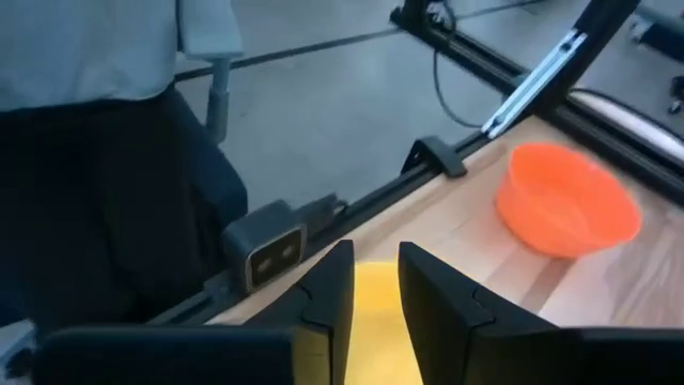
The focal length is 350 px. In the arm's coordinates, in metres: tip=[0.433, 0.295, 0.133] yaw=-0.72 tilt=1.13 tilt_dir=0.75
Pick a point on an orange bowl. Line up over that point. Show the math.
Orange bowl: at (566, 208)
Spot straight below the gripper: below the picture
Error right in the picture ≈ 0.244 m
Error up in the picture ≈ 0.170 m
Picture right, in the arm's axes = (cos(yaw), sin(yaw)) = (cos(-0.72), sin(-0.72)) = (0.752, -0.659)
Picture up, in the arm's axes = (-sin(yaw), cos(yaw)) = (0.659, 0.752)
Move = error right · picture right + error up · picture up = 0.244 · (0.752, -0.659) + 0.170 · (0.659, 0.752) = (0.296, -0.033) m
New position = tip + move = (0.433, 0.295) + (0.296, -0.033) = (0.729, 0.262) m
Distance to move = √(0.296² + (-0.033)²) = 0.298 m
Lined up before moving (within 0.02 m)? 0.298 ≥ 0.02, so no
